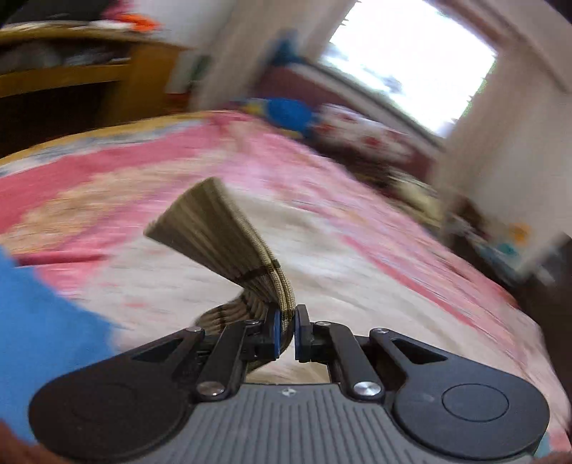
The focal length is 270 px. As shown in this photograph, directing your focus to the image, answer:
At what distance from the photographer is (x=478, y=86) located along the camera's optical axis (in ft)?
5.043

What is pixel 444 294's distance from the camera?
704 mm

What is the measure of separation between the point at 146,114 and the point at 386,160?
1389mm

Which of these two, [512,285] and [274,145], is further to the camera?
[512,285]

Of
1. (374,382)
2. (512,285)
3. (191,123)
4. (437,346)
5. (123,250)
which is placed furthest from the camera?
(512,285)

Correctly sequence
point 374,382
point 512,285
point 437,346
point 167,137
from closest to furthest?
point 374,382 < point 437,346 < point 167,137 < point 512,285

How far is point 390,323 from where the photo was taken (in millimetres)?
461

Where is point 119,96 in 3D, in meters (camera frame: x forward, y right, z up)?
(0.788, -0.681, 0.612)

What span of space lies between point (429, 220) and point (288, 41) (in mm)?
1792

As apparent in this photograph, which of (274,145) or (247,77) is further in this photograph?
(247,77)

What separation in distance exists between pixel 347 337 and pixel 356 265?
18.52 inches

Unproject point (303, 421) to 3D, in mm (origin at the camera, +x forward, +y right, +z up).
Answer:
(50, 3, -38)

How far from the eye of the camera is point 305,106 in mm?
1760

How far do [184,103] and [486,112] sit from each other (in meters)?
2.459

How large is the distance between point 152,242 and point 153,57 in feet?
3.278

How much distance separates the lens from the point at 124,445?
0.114 ft

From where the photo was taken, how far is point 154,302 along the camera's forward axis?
269 mm

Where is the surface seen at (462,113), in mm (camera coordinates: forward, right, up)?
(1692, 1468, 1140)

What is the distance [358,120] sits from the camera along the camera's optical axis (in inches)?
59.26

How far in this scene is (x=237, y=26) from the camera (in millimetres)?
1501

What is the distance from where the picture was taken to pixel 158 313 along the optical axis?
0.261m

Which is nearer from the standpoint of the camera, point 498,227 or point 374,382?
point 374,382

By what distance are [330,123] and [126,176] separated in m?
1.374
